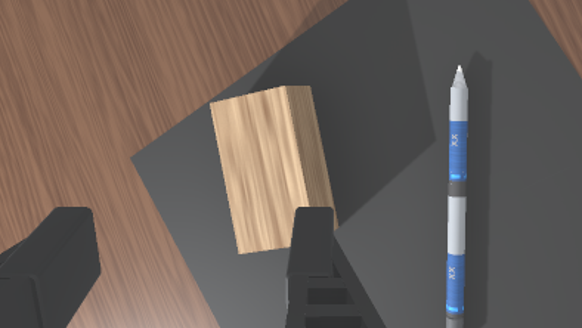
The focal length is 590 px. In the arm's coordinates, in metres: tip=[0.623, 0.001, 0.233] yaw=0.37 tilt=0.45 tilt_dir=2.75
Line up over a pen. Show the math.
Pen: at (457, 210)
Going straight down, the gripper lands at: (385, 156)
Gap right in the image ≈ 0.039 m
Gap up in the image ≈ -0.024 m
Image right, in the arm's axes = (cos(yaw), sin(yaw)) = (cos(0.37), sin(0.37)) = (0.932, 0.362)
Image up, in the arm's axes = (-sin(yaw), cos(yaw)) = (-0.362, 0.932)
Move = gap right · image right + gap up · image up = 0.039 · (0.932, 0.362) + (-0.024) · (-0.362, 0.932) = (0.045, -0.008) m
New position = tip + move = (0.623, 0.001) + (0.045, -0.008) = (0.668, -0.007) m
Distance to move = √(0.045² + (-0.008)²) = 0.046 m
Lined up to begin with (within 0.02 m)? 0.046 ≥ 0.02, so no
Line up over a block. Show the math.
Block: at (271, 163)
Going straight down, the gripper lands at: (385, 156)
Gap right in the image ≈ -0.050 m
Gap up in the image ≈ -0.001 m
Image right, in the arm's axes = (cos(yaw), sin(yaw)) = (cos(0.37), sin(0.37)) = (0.932, 0.362)
Image up, in the arm's axes = (-sin(yaw), cos(yaw)) = (-0.362, 0.932)
Move = gap right · image right + gap up · image up = -0.050 · (0.932, 0.362) + (-0.001) · (-0.362, 0.932) = (-0.046, -0.019) m
New position = tip + move = (0.623, 0.001) + (-0.046, -0.019) = (0.577, -0.018) m
Distance to move = √((-0.046)² + (-0.019)²) = 0.050 m
Lined up to begin with (within 0.02 m)? 0.050 ≥ 0.02, so no
